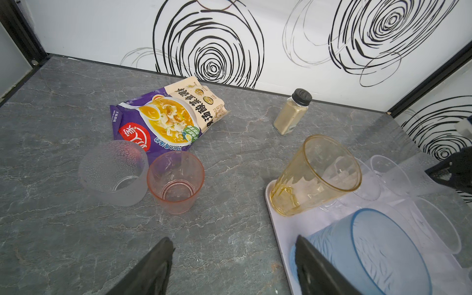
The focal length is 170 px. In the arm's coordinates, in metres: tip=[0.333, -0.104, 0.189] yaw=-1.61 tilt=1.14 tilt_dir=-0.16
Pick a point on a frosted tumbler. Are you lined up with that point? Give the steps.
Frosted tumbler: pixel (117, 158)
Going straight down, the gripper lands at: (200, 270)
Error right in the picture ≈ -0.142 m
Error up in the picture ≈ 0.128 m
Picture right, in the arm's axes = (cos(yaw), sin(yaw)) = (cos(-1.61), sin(-1.61)) = (-0.039, -0.999)
Picture up, in the arm's axes = (-sin(yaw), cos(yaw)) = (0.999, -0.039)
Move = error right × picture right + error up × picture up = -0.142 × (-0.039, -0.999) + 0.128 × (0.999, -0.039) = (0.133, 0.137) m
New position = tip + move = (0.333, -0.104) + (0.133, 0.137) = (0.466, 0.033) m
Length of the move = √(0.133² + 0.137²) = 0.191 m
Lined up (within 0.02 m)? 0.191 ≥ 0.02, so no
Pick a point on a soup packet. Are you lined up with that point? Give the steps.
Soup packet: pixel (163, 120)
Going straight down, the gripper lands at: (200, 270)
Error right in the picture ≈ -0.107 m
Error up in the picture ≈ 0.241 m
Picture right, in the arm's axes = (cos(yaw), sin(yaw)) = (cos(-1.61), sin(-1.61)) = (-0.039, -0.999)
Picture up, in the arm's axes = (-sin(yaw), cos(yaw)) = (0.999, -0.039)
Move = error right × picture right + error up × picture up = -0.107 × (-0.039, -0.999) + 0.241 × (0.999, -0.039) = (0.245, 0.097) m
New position = tip + move = (0.333, -0.104) + (0.245, 0.097) = (0.578, -0.007) m
Length of the move = √(0.245² + 0.097²) = 0.264 m
Lined up (within 0.02 m)? 0.264 ≥ 0.02, so no
